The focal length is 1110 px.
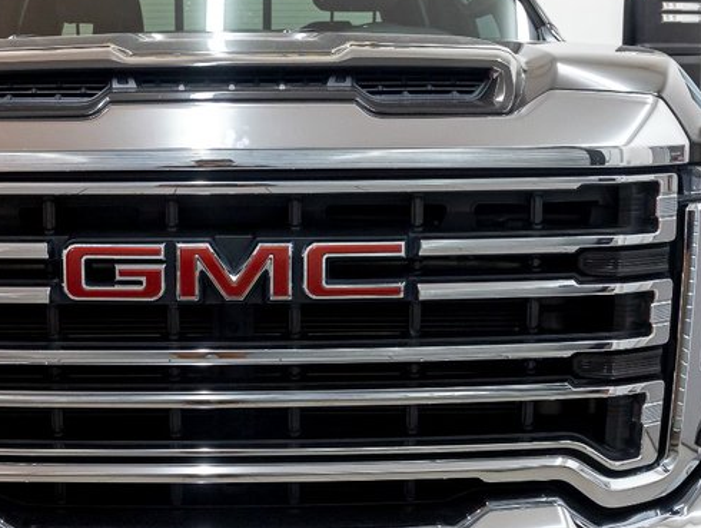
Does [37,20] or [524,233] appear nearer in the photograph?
[524,233]

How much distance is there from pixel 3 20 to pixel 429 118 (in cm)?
147

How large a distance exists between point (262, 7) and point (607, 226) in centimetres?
132

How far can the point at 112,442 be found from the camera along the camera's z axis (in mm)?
1542

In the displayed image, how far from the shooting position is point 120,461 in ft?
5.04

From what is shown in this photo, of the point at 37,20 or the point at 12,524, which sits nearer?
the point at 12,524

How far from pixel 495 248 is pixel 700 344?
0.34 meters

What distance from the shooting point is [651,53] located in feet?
6.55

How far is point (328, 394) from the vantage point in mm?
1555

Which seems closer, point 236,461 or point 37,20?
point 236,461

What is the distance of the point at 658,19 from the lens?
2504 mm

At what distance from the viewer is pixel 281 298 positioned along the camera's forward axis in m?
1.52

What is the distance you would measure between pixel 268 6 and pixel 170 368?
4.45ft

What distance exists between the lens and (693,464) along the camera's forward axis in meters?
1.66

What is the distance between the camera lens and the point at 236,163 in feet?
4.91

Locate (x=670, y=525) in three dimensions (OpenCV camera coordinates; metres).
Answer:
(0.46, 0.38, 1.62)

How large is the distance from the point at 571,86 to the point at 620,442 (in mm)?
524

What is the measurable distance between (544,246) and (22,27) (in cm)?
158

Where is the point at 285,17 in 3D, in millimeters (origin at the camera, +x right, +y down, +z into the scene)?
(-157, -579, 2663)

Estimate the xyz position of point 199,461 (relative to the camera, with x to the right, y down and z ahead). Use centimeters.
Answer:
(-21, 28, 155)

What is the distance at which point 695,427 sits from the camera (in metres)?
1.66
